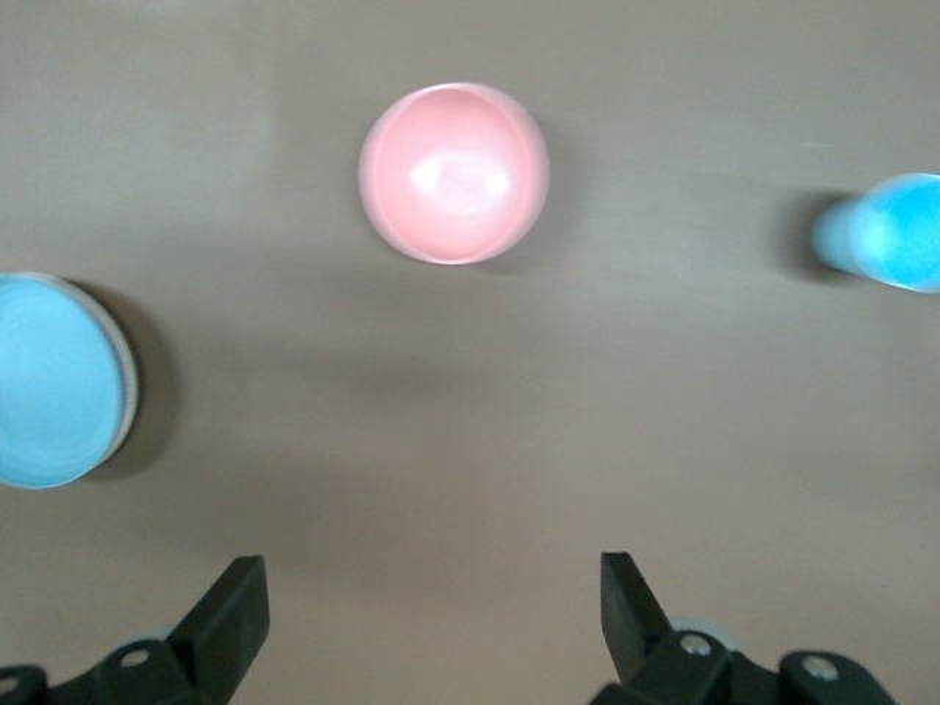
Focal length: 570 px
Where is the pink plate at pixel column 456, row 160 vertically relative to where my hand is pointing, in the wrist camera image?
186 millimeters up.
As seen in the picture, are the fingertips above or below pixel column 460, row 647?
Above.
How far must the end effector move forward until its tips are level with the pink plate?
342 millimeters.
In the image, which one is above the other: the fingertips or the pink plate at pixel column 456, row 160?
The pink plate at pixel column 456, row 160.
